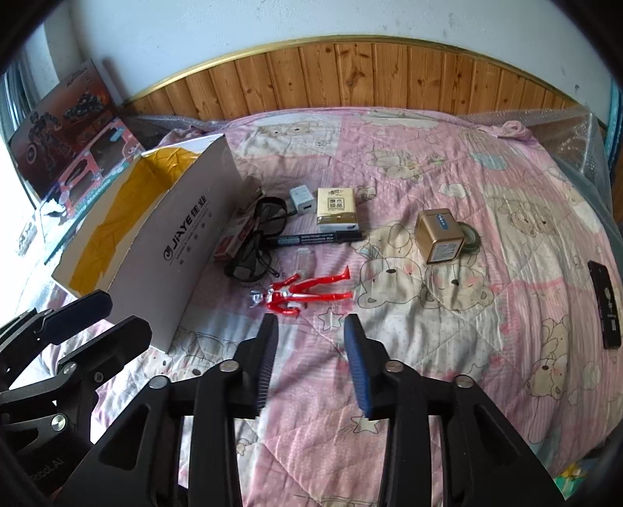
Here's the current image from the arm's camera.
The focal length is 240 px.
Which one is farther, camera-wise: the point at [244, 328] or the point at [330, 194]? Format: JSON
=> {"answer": "point at [330, 194]"}
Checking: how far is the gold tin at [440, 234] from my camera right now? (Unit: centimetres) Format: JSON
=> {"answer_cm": 24.8}
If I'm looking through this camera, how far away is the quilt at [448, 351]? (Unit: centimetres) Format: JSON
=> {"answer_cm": 21.1}
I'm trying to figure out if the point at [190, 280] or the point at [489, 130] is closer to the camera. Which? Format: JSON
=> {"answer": "point at [190, 280]"}
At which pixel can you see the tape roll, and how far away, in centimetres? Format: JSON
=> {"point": [469, 236], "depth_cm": 28.7}
